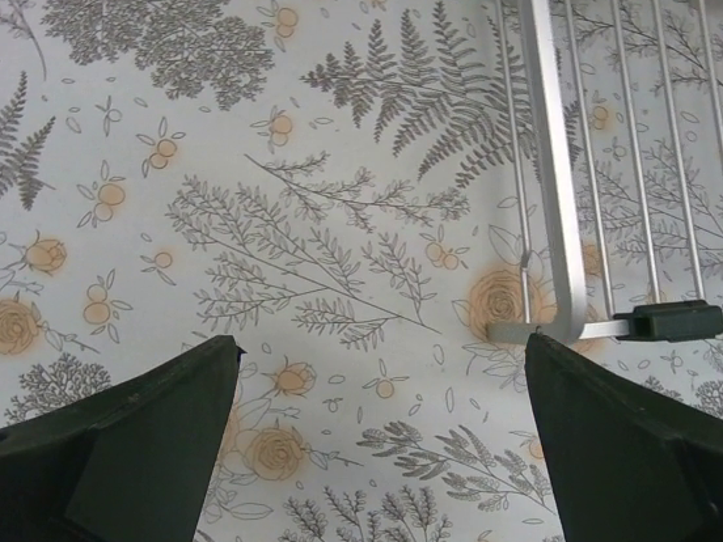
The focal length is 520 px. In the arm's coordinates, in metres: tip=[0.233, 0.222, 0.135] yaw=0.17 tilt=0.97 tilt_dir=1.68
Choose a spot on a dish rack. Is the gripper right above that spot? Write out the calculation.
Dish rack: pixel (692, 318)
Spot straight below the gripper: (366, 341)
Error right in the picture ≈ 0.120 m
Error up in the picture ≈ 0.010 m
Picture right, in the arm's axes = (cos(yaw), sin(yaw)) = (cos(0.17), sin(0.17)) = (0.986, 0.169)
Picture up, in the arm's axes = (-sin(yaw), cos(yaw)) = (-0.169, 0.986)
Move = error right · picture right + error up · picture up = 0.120 · (0.986, 0.169) + 0.010 · (-0.169, 0.986) = (0.117, 0.030) m
Target = tip + move = (0.233, 0.222) + (0.117, 0.030) = (0.350, 0.252) m
Length of the move = √(0.117² + 0.030²) = 0.121 m
Lined up (within 0.02 m)? 0.121 ≥ 0.02, so no
